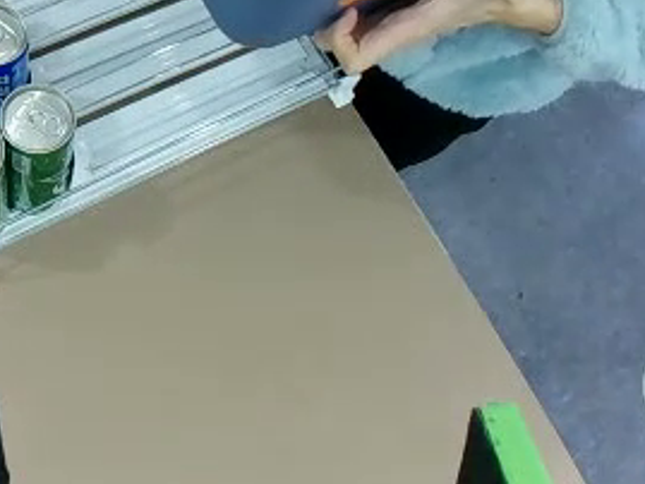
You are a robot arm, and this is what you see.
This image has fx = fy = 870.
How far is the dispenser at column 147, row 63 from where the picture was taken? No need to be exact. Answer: 73 centimetres
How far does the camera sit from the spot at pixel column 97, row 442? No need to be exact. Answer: 63 centimetres
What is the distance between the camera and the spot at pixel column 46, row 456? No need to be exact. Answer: 61 centimetres
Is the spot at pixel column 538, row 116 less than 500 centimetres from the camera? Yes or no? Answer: yes
